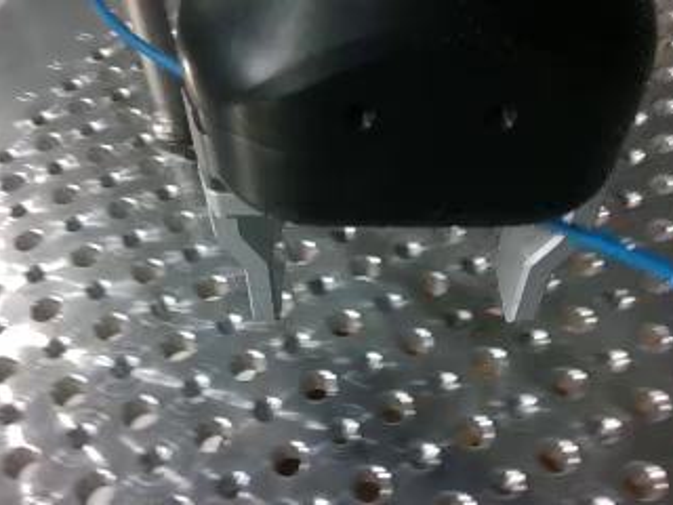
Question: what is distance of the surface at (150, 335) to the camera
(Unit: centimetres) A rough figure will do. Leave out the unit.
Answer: 17

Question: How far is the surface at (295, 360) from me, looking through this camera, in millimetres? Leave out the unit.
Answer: 168

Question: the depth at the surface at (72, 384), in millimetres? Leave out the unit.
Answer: 166

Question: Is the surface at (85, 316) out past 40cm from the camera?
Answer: no

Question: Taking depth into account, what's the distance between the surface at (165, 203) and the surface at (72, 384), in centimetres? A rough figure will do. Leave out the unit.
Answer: 6

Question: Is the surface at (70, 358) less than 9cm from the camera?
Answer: no

